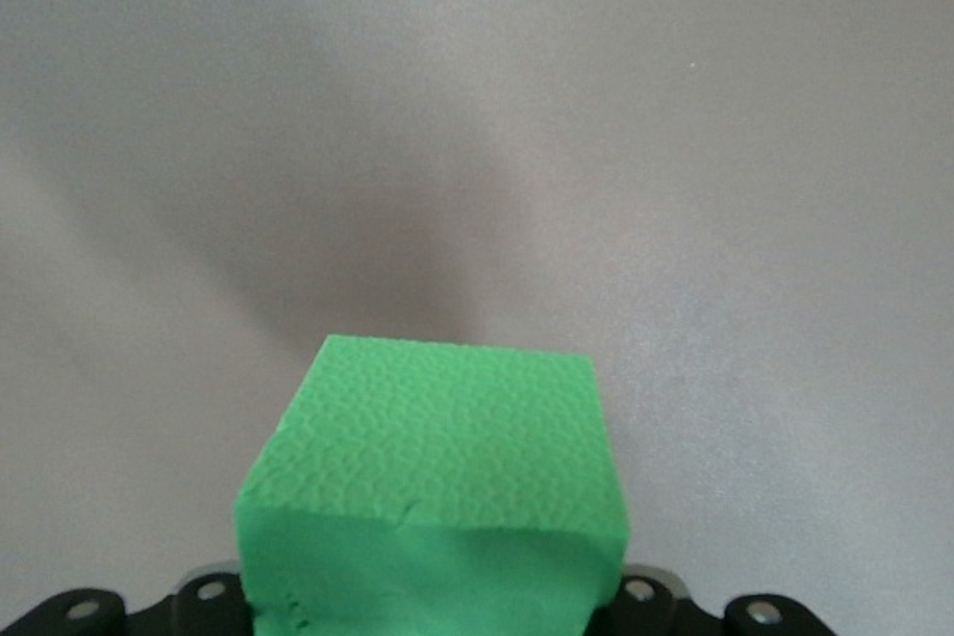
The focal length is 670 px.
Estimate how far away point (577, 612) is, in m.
0.105
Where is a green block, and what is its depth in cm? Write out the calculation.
Location: (431, 515)
Opposite edges: (236, 520), (626, 520)
Size in the image = 626 − 236 = 390 px
Actual size ≈ 5.9 cm
Distance from the camera = focal length × actual size ÷ size in the image = 670 × 5.9 ÷ 390 = 10.1 cm
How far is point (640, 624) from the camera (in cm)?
10.4
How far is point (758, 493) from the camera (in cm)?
24.7
